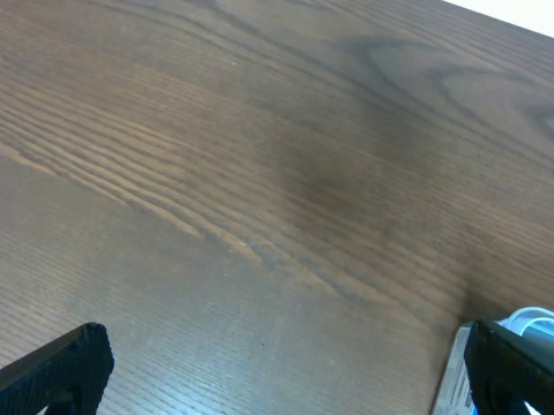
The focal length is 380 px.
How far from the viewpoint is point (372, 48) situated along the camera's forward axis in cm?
39.7

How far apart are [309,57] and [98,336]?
0.364m

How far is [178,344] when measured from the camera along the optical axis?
321 millimetres

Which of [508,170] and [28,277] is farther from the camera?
[508,170]

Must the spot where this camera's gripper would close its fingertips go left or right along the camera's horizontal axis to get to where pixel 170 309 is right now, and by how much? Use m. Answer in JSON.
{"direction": "left", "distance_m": 0.093}

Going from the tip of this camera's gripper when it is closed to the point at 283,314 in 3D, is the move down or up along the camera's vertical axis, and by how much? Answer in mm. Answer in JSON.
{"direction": "down", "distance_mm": 60}

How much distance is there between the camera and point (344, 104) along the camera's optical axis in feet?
1.248

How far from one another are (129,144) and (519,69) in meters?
0.411

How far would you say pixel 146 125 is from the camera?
0.374 m

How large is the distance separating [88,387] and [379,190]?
0.309 m

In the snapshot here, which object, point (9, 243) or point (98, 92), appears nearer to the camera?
point (9, 243)

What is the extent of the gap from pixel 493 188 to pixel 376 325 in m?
0.175

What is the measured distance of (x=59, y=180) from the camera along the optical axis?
358mm

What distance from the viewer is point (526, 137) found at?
0.372m

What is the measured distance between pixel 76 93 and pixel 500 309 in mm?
457

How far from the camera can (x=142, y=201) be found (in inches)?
13.93

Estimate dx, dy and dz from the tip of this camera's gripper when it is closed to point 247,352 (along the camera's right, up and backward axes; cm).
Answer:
(-2.5, -9.0, -22.5)

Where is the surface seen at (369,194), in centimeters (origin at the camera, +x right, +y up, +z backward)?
(8.8, 1.3, -35.6)

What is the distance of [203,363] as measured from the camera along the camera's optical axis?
317 mm

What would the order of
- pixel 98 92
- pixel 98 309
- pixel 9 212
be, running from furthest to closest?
pixel 98 92 → pixel 9 212 → pixel 98 309

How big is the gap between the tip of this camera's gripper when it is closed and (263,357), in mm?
243

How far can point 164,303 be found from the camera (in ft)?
1.082

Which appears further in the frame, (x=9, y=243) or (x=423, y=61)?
(x=423, y=61)

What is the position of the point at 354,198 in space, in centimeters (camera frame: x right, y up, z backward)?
(7.4, 0.8, -35.5)

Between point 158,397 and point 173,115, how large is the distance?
25.9 centimetres

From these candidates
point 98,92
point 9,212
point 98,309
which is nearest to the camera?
point 98,309

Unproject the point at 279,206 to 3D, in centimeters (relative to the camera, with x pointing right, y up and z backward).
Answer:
(0.3, 0.1, -35.3)
